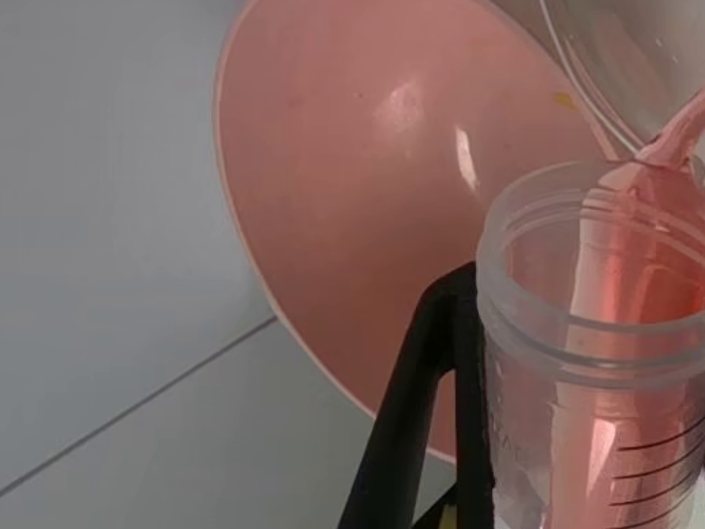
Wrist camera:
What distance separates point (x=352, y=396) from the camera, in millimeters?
Maybe 292 millimeters.

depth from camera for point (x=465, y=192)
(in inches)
I'd say 11.8 inches.

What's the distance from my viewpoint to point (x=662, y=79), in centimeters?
24.3 centimeters.

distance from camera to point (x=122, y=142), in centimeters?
Approximately 34.4 centimeters.

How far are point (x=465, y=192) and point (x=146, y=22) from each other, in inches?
roughly 4.9 inches

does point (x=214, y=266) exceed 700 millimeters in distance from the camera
No.

